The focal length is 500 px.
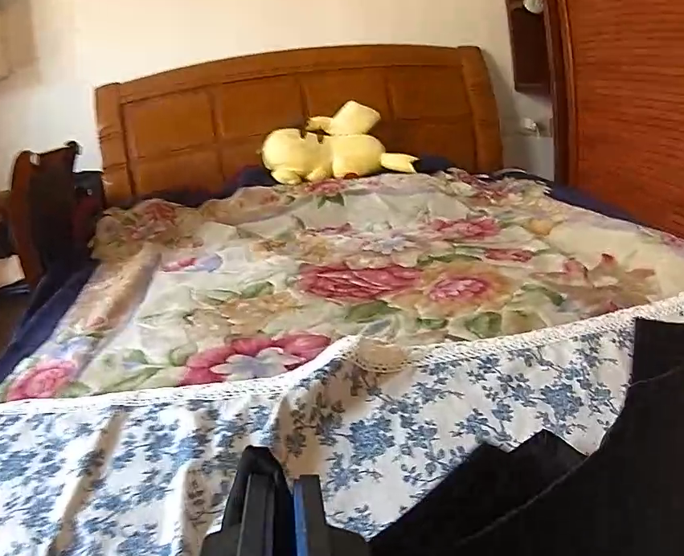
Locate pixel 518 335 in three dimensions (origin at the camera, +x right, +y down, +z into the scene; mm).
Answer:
(249, 73, 659)

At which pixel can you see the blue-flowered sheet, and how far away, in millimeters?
(63,519), 359 millimeters

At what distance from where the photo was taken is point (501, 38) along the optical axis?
1850mm

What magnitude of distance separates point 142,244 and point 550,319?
100.8 cm

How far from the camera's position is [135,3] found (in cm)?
153.3

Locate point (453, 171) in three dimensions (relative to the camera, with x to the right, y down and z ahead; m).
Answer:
(0.382, -0.368, 1.632)

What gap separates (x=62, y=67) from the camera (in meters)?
1.544

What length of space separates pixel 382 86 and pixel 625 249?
3.774 ft

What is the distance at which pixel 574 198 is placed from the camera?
1.360 meters

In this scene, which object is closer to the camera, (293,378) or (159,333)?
(293,378)

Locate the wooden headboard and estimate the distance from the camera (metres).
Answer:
[288,109], 1.694 metres

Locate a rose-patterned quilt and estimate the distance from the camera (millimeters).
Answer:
(368, 278), 944 millimeters

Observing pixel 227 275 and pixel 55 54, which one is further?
pixel 55 54

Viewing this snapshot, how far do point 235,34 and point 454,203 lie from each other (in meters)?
1.019

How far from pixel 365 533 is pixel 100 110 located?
1720 mm

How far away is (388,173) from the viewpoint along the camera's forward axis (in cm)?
157.1

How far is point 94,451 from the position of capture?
18.05 inches

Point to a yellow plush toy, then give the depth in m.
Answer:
(328,149), 1.578 m

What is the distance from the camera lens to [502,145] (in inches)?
78.11

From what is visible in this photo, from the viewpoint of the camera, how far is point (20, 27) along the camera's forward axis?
1441 mm

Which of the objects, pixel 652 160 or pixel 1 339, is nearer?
pixel 1 339
